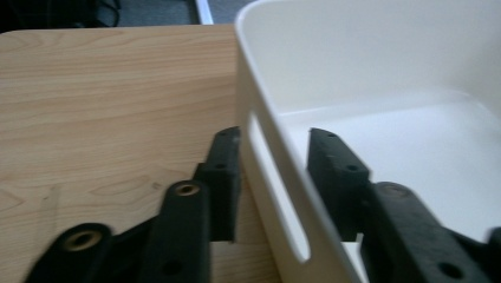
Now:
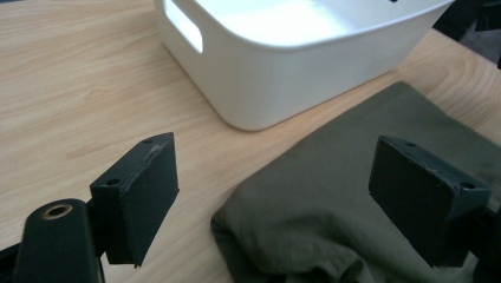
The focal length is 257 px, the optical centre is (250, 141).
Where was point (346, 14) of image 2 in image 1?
out of view
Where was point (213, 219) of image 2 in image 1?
out of view
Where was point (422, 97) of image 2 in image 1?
out of view
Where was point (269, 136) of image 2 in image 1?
out of view
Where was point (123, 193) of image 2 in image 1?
on the gripper
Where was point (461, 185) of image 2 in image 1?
on the gripper
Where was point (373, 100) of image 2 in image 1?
out of view
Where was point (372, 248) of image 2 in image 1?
out of view
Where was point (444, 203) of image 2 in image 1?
on the gripper
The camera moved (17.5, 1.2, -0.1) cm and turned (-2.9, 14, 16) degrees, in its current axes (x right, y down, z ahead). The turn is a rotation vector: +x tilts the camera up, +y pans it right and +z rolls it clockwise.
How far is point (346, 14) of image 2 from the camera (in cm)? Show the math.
Match in image 1: out of view, so can't triangulate
Depth ≈ 37.1 cm
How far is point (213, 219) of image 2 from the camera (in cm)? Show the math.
Match in image 1: out of view, so can't triangulate
Depth ≈ 17.4 cm
